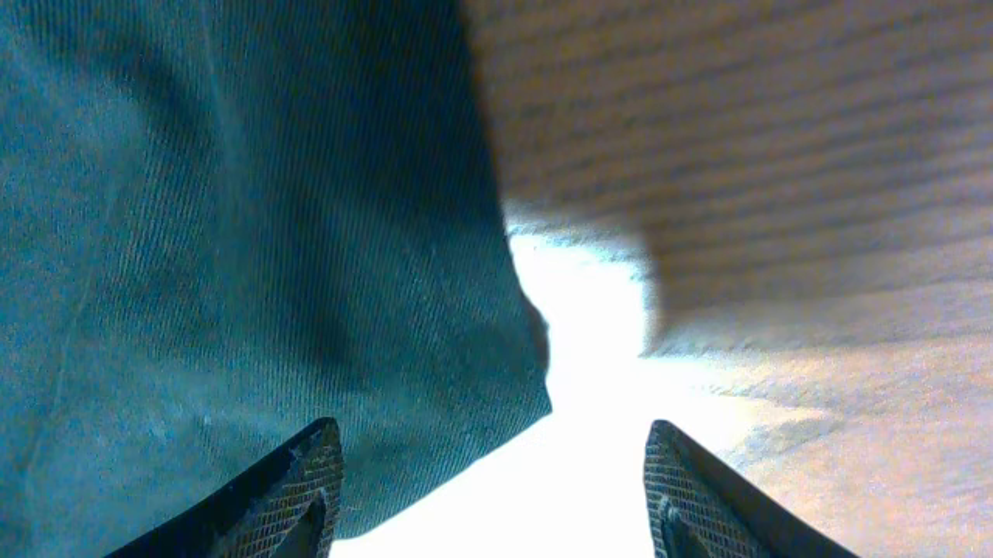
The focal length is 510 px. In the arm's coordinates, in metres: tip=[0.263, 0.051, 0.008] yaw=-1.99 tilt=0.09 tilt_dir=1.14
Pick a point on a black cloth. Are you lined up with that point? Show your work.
Black cloth: at (259, 285)
Where the gripper would land: (500, 389)
Offset right in the picture ≈ -0.052 m
Offset up in the picture ≈ 0.025 m
Picture right, in the arm's axes = (cos(yaw), sin(yaw)) = (cos(-1.99), sin(-1.99)) = (-0.407, -0.913)
Picture up, in the arm's axes = (-sin(yaw), cos(yaw)) = (0.913, -0.407)
Move = offset right × picture right + offset up × picture up = -0.052 × (-0.407, -0.913) + 0.025 × (0.913, -0.407) = (0.044, 0.037) m
Target = tip + move = (0.263, 0.051) + (0.044, 0.037) = (0.307, 0.088) m
Length of the move = √(0.044² + 0.037²) = 0.057 m
Lined up (within 0.02 m)? 0.057 ≥ 0.02, so no
